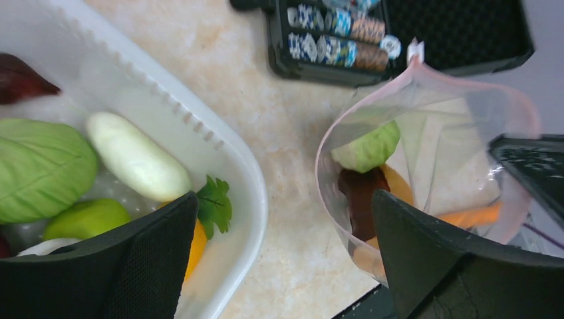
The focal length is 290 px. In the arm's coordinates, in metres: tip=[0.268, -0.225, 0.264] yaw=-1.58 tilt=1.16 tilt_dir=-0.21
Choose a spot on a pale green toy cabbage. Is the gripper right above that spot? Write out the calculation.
Pale green toy cabbage: pixel (48, 155)
Spot straight below the gripper: (218, 213)
Error right in the picture ~ -0.148 m
Error up in the picture ~ 0.044 m
Picture right, in the arm's axes = (cos(yaw), sin(yaw)) = (cos(-1.58), sin(-1.58)) = (-0.009, -1.000)
Picture up, in the arm's axes = (-sin(yaw), cos(yaw)) = (1.000, -0.009)
Move = error right * picture right + error up * picture up = -0.148 * (-0.009, -1.000) + 0.044 * (1.000, -0.009) = (0.045, 0.148) m
Target = tip + move = (0.268, -0.225) + (0.045, 0.148) = (0.313, -0.077) m
Length of the move = sqrt(0.045**2 + 0.148**2) = 0.155 m
Lined up (within 0.02 m)? 0.155 >= 0.02, so no
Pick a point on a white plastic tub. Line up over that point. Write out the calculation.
White plastic tub: pixel (110, 79)
Spot straight below the gripper: (218, 213)
Error right in the picture ~ -0.125 m
Error up in the picture ~ 0.160 m
Picture right, in the arm's axes = (cos(yaw), sin(yaw)) = (cos(-1.58), sin(-1.58)) = (-0.009, -1.000)
Picture up, in the arm's axes = (-sin(yaw), cos(yaw)) = (1.000, -0.009)
Move = error right * picture right + error up * picture up = -0.125 * (-0.009, -1.000) + 0.160 * (1.000, -0.009) = (0.161, 0.124) m
Target = tip + move = (0.268, -0.225) + (0.161, 0.124) = (0.429, -0.101) m
Length of the move = sqrt(0.161**2 + 0.124**2) = 0.203 m
Already lined up (within 0.02 m)? 0.203 >= 0.02, so no
